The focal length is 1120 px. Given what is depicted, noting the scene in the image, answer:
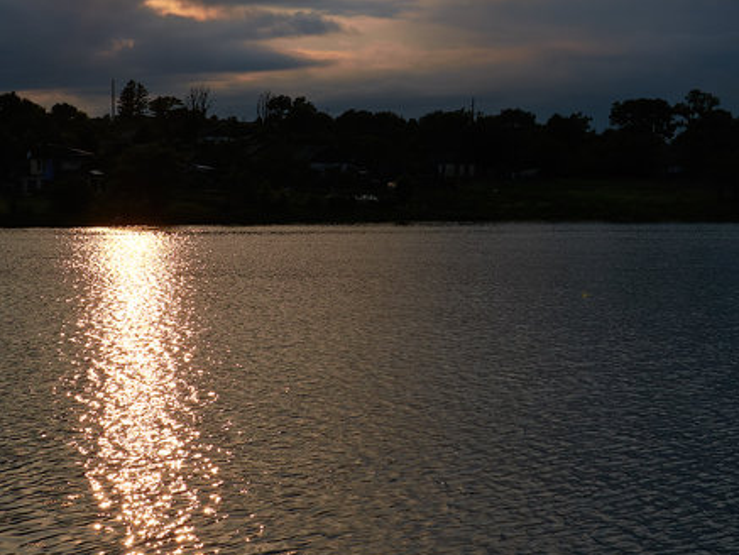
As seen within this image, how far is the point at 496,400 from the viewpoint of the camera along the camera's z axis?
3970cm

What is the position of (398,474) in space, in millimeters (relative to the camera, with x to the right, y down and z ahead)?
(830, 5074, 29778)

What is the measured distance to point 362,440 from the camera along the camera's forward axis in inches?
1333

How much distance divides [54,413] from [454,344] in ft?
67.5

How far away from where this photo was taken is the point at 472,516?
2584 centimetres

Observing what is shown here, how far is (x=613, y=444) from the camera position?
3267 centimetres

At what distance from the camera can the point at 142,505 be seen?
90.4ft

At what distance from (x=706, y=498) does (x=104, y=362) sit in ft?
102

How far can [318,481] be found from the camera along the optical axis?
29.3 metres

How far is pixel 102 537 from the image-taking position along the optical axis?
25.0 meters

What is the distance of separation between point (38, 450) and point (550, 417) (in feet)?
51.4

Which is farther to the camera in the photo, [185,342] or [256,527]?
[185,342]

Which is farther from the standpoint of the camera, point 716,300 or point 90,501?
point 716,300

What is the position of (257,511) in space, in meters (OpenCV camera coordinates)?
(-2.49, 5.33, 26.74)

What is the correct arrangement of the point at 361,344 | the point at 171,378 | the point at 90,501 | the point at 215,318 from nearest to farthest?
1. the point at 90,501
2. the point at 171,378
3. the point at 361,344
4. the point at 215,318

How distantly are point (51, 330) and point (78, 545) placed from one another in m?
39.4

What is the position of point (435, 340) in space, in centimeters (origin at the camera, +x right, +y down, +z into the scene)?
(334, 303, 5512)

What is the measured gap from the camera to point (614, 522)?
2509cm

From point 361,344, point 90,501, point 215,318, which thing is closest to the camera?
point 90,501

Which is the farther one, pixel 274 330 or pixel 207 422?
pixel 274 330

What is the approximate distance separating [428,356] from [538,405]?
1202cm

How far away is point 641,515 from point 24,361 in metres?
33.6

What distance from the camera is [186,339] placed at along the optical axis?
190 feet
